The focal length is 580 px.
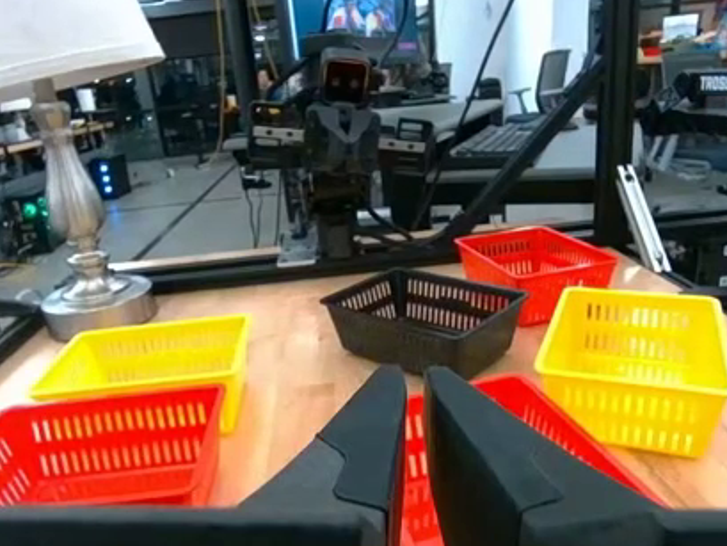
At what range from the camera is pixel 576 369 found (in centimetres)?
46.7

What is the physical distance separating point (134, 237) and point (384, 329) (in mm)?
4292

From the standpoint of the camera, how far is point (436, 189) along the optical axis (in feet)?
3.37

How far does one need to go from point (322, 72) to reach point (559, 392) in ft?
1.24

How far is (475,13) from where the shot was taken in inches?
139.02

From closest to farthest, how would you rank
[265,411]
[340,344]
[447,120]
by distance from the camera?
[265,411] < [340,344] < [447,120]

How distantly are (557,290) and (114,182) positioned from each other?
626.1 cm

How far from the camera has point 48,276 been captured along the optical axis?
3785mm

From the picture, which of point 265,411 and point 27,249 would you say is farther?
point 27,249

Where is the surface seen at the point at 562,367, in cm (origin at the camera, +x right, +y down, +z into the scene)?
(15.2, 7.2, 44.0)

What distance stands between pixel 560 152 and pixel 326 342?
610mm

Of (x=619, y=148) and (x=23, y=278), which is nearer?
(x=619, y=148)

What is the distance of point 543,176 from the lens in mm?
929

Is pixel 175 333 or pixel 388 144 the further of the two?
pixel 388 144

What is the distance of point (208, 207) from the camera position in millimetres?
5132

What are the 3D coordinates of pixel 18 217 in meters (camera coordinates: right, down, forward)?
(-2.477, -0.396, 4.099)

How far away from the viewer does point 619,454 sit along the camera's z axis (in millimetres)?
359

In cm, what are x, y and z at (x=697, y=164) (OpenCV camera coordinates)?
(203.4, -65.9, 353.7)

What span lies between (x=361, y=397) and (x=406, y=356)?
15.62 inches

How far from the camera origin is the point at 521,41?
150.26 inches

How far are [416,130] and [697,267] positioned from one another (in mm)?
454

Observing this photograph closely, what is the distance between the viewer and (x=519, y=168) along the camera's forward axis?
0.73m

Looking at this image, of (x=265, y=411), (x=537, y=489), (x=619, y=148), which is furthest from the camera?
(x=619, y=148)
